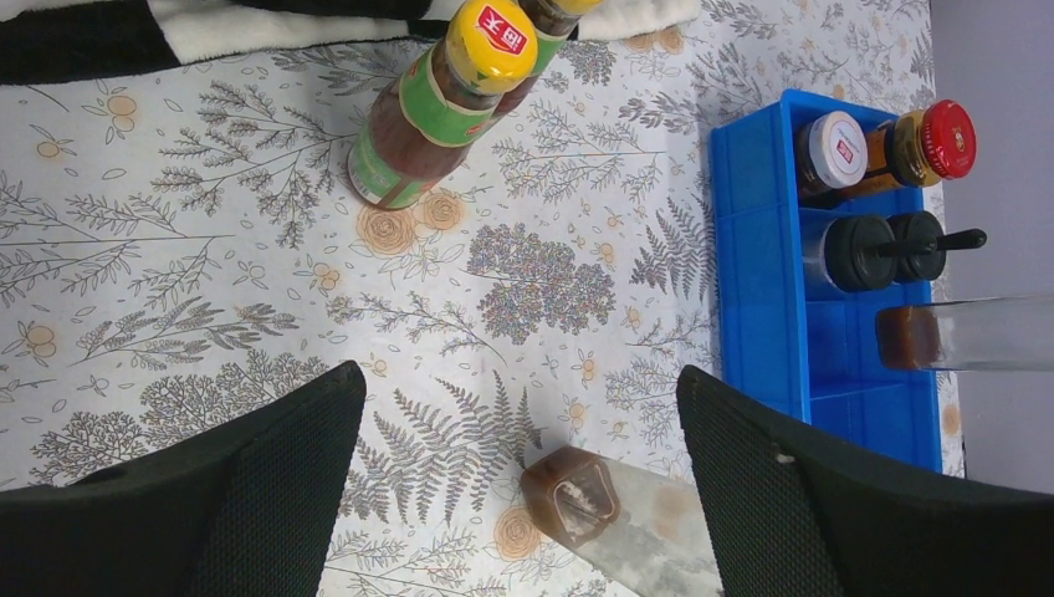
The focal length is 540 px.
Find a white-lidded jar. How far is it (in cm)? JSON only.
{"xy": [828, 142], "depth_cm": 41.9}
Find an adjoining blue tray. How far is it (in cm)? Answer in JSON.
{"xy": [799, 347], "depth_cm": 41.5}
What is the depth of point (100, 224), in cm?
28.6
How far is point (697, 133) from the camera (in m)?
0.494
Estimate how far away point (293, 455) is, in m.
0.102
